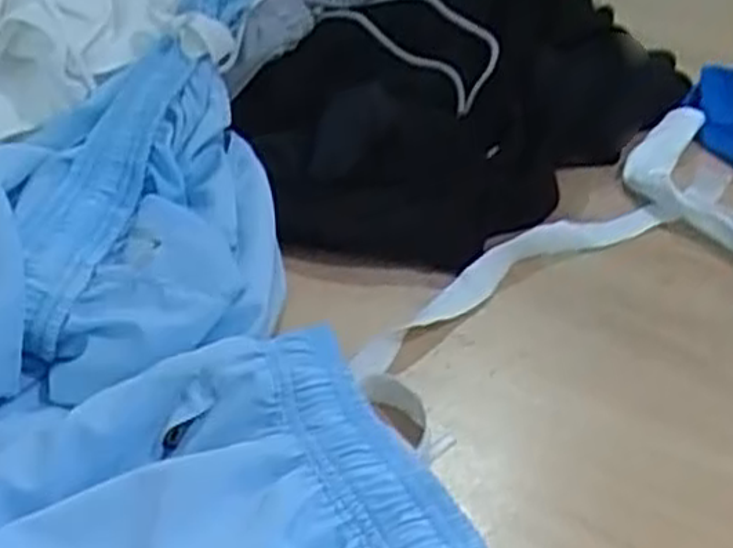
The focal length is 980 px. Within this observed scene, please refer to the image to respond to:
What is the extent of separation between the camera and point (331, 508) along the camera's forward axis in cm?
40.2

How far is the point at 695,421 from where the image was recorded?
1.620 ft

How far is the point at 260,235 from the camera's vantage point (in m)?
0.584

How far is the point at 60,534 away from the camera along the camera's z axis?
1.242 ft

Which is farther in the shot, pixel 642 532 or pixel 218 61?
pixel 218 61

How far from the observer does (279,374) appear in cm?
45.6

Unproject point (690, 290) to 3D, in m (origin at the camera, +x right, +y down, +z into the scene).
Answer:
(0.195, 0.010, 0.586)

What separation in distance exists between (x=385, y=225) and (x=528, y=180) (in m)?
0.105

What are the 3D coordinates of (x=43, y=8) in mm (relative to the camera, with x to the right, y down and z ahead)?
(-214, -176, 645)

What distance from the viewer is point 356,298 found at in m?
0.595

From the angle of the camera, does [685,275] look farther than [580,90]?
No

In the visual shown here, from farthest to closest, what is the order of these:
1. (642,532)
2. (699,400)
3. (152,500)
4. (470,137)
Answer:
(470,137) > (699,400) > (642,532) > (152,500)

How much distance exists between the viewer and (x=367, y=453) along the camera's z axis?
0.423m

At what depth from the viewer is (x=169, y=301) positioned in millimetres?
516

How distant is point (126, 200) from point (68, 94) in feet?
0.391

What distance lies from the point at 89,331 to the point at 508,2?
46.8cm

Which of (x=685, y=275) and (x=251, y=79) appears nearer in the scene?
(x=685, y=275)

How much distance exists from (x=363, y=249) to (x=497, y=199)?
96mm

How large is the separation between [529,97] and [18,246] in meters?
0.369

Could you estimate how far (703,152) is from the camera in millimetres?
696

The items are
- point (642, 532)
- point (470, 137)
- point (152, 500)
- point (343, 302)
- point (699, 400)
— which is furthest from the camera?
point (470, 137)

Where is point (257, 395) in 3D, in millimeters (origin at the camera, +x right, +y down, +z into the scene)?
(-50, 55, 450)

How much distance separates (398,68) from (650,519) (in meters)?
0.377
